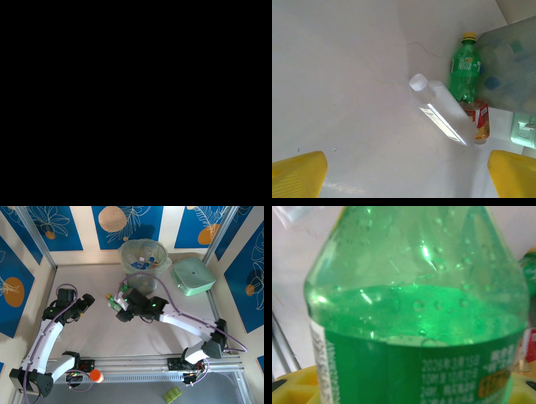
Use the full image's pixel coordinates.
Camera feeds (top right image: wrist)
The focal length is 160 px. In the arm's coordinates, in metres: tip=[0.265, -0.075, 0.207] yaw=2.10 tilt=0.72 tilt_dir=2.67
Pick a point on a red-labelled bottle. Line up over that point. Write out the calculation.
Red-labelled bottle: at (481, 122)
Going straight down, the gripper lands at: (332, 114)
Gap right in the image ≈ 0.316 m
Gap up in the image ≈ -0.048 m
Image right, in the arm's axes = (cos(yaw), sin(yaw)) = (cos(2.10), sin(2.10)) = (-0.505, 0.863)
Image up, in the arm's axes = (-sin(yaw), cos(yaw)) = (-0.863, -0.505)
Move = gap right × image right + gap up × image up = 0.316 × (-0.505, 0.863) + (-0.048) × (-0.863, -0.505) = (-0.118, 0.297) m
New position = tip + move = (0.265, -0.075) + (-0.118, 0.297) = (0.147, 0.222) m
Length of the move = √((-0.118)² + 0.297²) = 0.320 m
Lined up before the move (within 0.02 m)? 0.320 ≥ 0.02, so no
